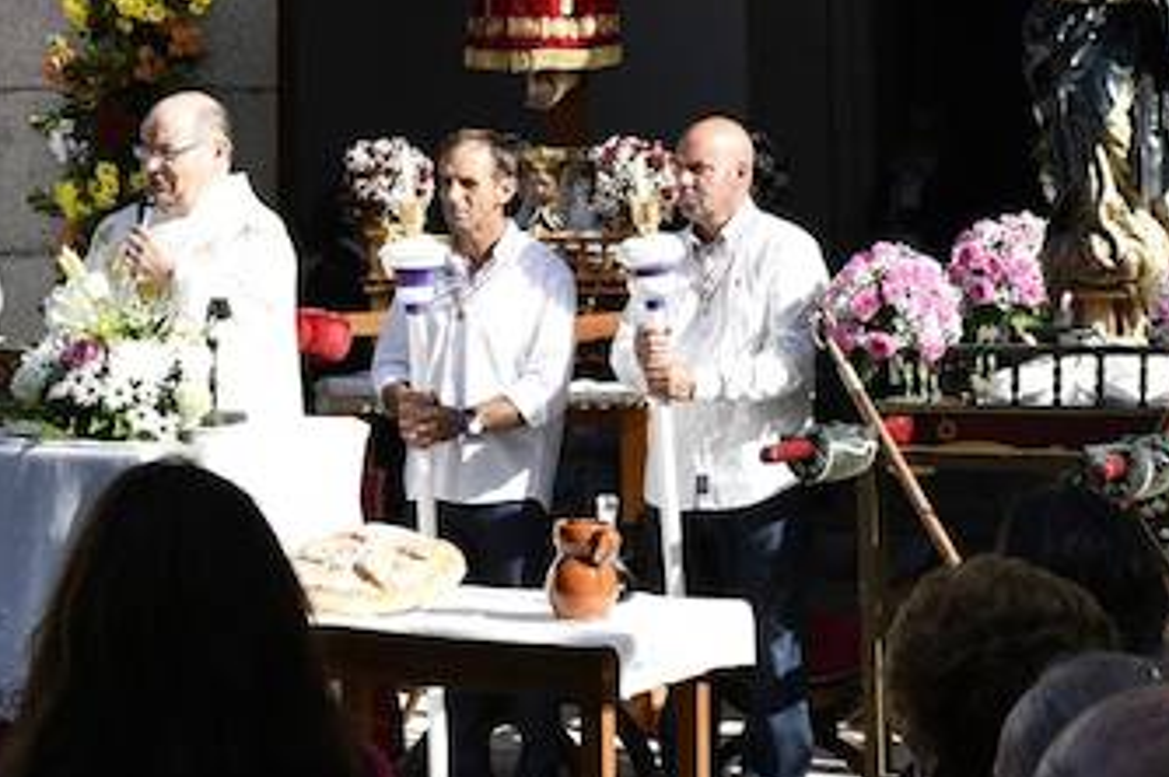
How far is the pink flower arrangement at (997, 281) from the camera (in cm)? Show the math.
Edges: (1000, 213), (999, 338)
Physical size ~ 33.8 cm
Apparent size = sqrt((1000 - 999)**2 + (338 - 213)**2) = 125 px
Focal length ~ 3350 px
Distance from the camera = focal length * physical size / apparent size = 3350 * 33.8 / 125 = 905.8 cm
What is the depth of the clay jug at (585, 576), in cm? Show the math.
Edges: (585, 518), (585, 621)
Physical size ~ 20.9 cm
Apparent size = 621 - 518 = 103 px
Distance from the camera = focal length * physical size / apparent size = 3350 * 20.9 / 103 = 679.8 cm
